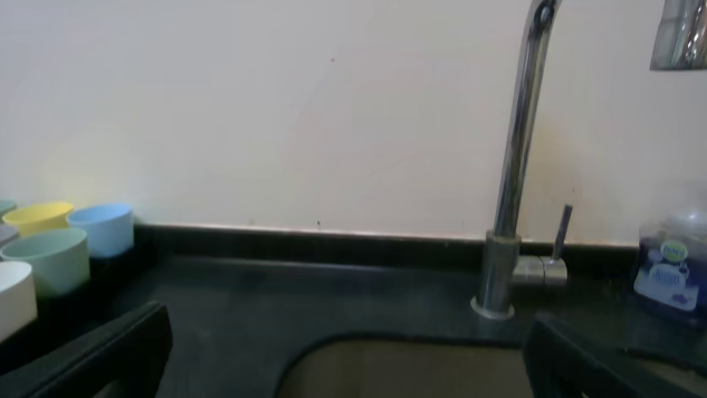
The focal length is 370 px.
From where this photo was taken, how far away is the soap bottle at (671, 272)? Roughly 413 millimetres.
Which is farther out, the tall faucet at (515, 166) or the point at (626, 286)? The point at (626, 286).
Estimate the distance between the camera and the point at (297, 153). Roughly 494 millimetres.
